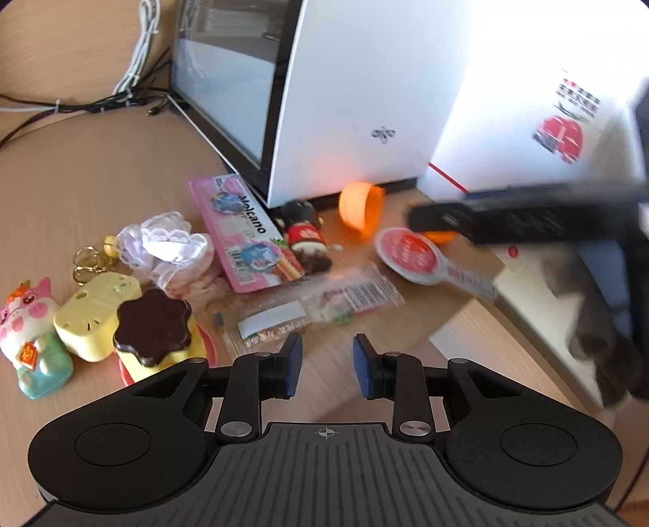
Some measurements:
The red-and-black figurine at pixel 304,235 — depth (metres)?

0.201 m

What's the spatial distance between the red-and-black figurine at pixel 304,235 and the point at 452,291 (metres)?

0.129 m

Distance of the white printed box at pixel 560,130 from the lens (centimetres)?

19.0 cm

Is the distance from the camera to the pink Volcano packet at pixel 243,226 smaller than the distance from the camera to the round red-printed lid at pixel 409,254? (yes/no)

yes

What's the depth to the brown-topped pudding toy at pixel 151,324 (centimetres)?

11.2 cm

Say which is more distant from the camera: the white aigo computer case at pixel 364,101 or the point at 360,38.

the white aigo computer case at pixel 364,101

